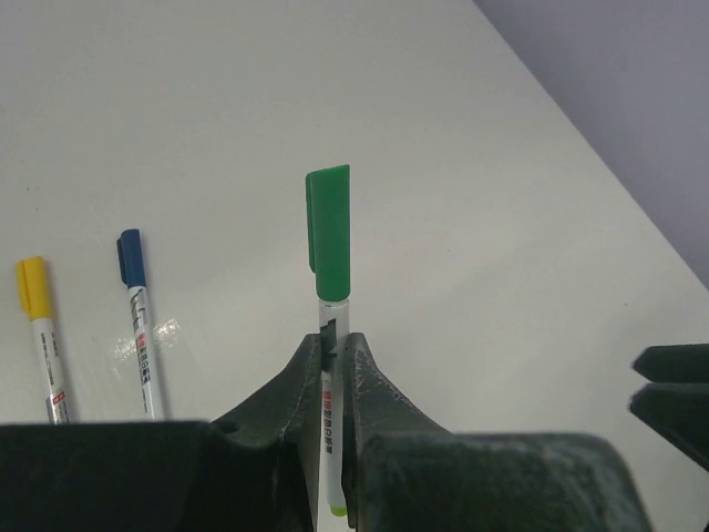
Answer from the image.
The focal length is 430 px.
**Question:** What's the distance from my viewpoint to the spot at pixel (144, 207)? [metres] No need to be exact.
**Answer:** 0.30 m or so.

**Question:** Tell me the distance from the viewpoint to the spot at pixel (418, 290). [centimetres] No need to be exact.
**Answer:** The camera is 35 cm from the spot at pixel (418, 290).

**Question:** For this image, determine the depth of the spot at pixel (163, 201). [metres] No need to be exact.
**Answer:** 0.31 m.

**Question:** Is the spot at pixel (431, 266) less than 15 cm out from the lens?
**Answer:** no

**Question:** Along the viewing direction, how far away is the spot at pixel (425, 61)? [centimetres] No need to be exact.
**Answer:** Estimated at 50 cm.

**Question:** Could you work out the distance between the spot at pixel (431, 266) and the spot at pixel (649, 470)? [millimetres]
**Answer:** About 246 mm.

